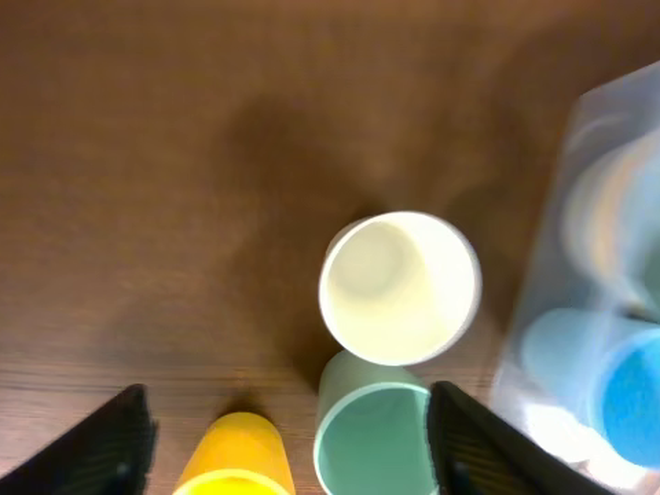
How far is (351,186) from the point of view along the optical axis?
29.8cm

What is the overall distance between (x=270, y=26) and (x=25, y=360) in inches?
11.01

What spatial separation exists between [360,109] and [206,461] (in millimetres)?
231

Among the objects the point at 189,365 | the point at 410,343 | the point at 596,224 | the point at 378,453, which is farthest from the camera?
the point at 189,365

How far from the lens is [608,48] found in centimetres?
30.1

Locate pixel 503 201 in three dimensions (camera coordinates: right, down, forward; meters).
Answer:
(0.116, -0.031, 0.308)

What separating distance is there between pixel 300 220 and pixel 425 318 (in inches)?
4.23

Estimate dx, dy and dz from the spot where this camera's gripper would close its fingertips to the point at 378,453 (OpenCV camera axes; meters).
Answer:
(0.038, 0.093, 0.182)

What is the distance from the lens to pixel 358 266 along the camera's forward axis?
11.71 inches

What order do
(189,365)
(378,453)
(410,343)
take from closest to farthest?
(410,343) → (378,453) → (189,365)

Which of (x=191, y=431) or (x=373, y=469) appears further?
(x=191, y=431)

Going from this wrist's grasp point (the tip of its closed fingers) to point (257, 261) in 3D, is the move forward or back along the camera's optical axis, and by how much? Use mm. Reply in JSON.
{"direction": "forward", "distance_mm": 203}

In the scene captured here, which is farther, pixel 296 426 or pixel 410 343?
pixel 296 426

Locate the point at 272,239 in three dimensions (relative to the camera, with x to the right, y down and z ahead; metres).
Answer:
(-0.039, -0.005, 0.297)

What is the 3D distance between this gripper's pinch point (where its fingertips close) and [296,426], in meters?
0.241

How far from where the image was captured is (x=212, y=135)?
0.285 meters

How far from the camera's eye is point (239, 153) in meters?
0.288

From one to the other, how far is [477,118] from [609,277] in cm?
12.3

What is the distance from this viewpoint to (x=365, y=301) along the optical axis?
0.908 feet

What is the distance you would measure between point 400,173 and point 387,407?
0.158 meters

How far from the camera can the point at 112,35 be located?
27.2 centimetres

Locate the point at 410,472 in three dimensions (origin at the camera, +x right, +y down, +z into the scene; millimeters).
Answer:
(45, 126, 253)

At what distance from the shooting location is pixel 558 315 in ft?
0.959

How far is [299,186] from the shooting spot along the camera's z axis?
0.294 metres

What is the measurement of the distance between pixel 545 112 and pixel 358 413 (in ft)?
0.778

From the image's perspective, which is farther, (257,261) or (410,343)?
(257,261)

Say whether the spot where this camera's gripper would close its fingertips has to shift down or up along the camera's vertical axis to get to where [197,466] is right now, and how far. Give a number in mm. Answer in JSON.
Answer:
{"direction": "down", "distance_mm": 86}
